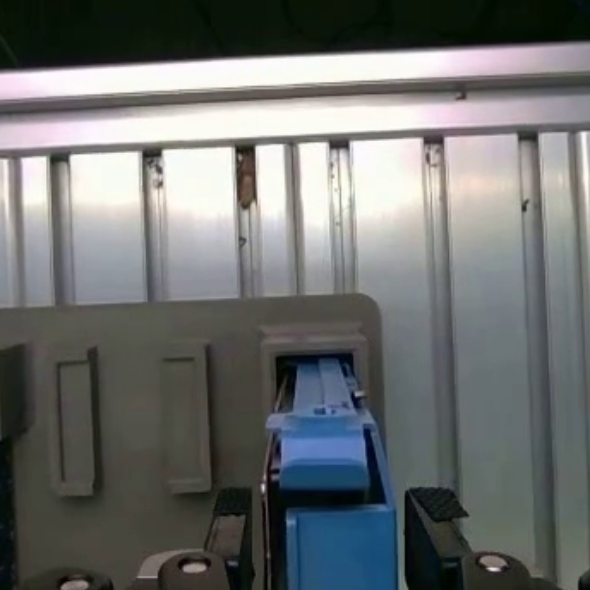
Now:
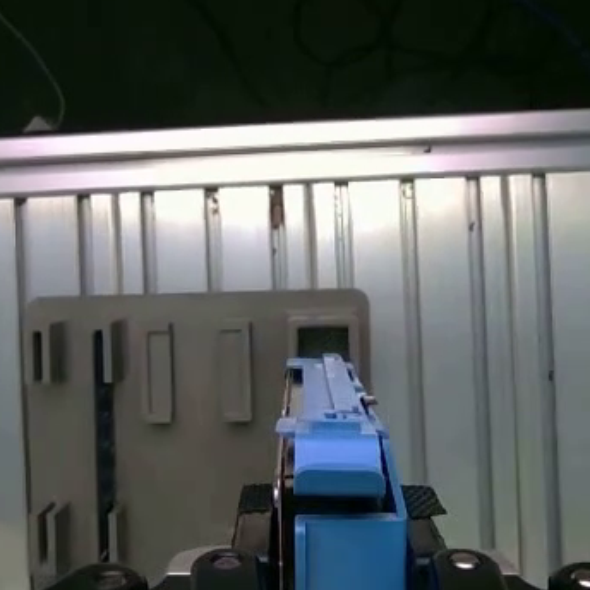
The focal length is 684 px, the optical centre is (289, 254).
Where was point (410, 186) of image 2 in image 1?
[438, 147]
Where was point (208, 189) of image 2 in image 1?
[148, 152]
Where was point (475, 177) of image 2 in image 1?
[532, 135]
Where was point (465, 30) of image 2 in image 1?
[472, 4]
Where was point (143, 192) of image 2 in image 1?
[54, 157]
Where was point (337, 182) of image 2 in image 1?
[333, 142]
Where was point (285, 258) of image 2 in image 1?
[259, 252]
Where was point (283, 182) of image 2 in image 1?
[256, 141]
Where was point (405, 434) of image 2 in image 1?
hidden
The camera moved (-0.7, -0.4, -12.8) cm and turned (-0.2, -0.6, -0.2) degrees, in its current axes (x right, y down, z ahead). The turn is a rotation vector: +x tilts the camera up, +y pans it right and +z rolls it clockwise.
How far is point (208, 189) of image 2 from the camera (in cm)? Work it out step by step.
Same point in image 1: (148, 152)
Lens distortion: small
With the camera's turn undone = (148, 152) rotated by (0.2, 0.6, 0.2) degrees = (156, 149)
Parallax in x = 156 - 208 = -52 px
Pixels from centre = 156 - 289 = -133 px
Depth = (focal length * move right - pixels from centre * move ahead) / parallax = (684 * (-0.7) - (-133) * (-12.8)) / (-52) = (-478.8 - 1702.4) / (-52) = -2181.2 / (-52) = 41.9 cm
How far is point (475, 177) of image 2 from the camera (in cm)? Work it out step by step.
Same point in image 1: (532, 135)
Lens distortion: small
With the camera's turn undone = (532, 135) rotated by (0.2, 0.6, 0.2) degrees = (541, 133)
Parallax in x = 541 - 475 = 66 px
Pixels from centre = 541 - 289 = 252 px
Depth = (focal length * move right - pixels from centre * move ahead) / parallax = (684 * (-0.7) - 252 * (-12.8)) / 66 = (-478.8 - (-3225.6)) / 66 = 2746.8 / 66 = 41.6 cm
